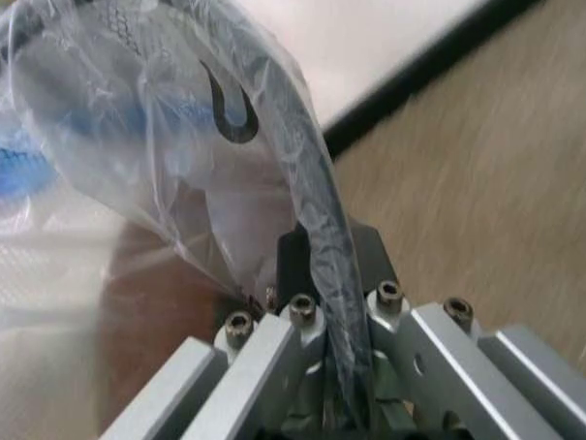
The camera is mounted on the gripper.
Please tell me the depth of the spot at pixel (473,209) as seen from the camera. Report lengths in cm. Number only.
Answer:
37.1
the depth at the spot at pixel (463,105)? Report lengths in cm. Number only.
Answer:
42.7
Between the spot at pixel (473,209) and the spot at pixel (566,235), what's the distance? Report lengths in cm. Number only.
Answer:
8.5
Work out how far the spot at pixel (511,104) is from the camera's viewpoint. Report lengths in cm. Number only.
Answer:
39.6
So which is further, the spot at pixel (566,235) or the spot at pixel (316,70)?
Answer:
spot at pixel (316,70)
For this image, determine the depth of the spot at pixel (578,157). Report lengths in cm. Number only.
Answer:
33.6
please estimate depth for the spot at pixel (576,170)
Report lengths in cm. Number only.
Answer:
33.3
